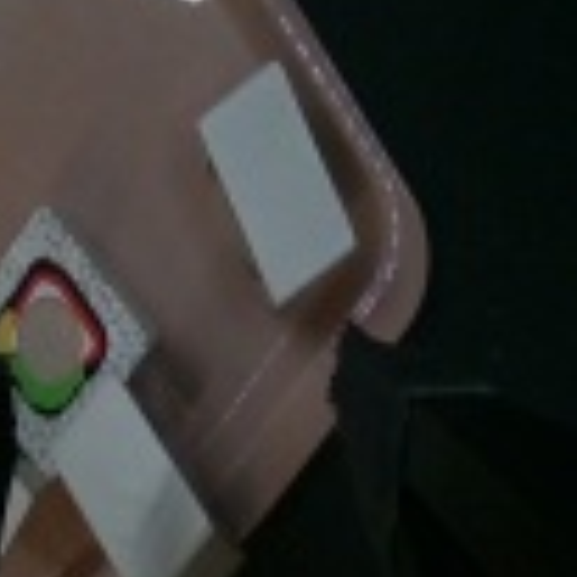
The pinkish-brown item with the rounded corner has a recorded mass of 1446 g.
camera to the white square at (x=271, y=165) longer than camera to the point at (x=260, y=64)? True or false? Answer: False.
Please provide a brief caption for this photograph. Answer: White pieces on a pinkish-brown surface
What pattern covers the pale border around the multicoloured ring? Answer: The border has a fine pattern of dark speckles on a white ground.
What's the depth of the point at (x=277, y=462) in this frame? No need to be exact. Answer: 9 inches.
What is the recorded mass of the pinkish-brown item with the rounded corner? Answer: 1446 g
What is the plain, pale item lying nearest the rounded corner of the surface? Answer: It appears to be a white rectangular block or card.
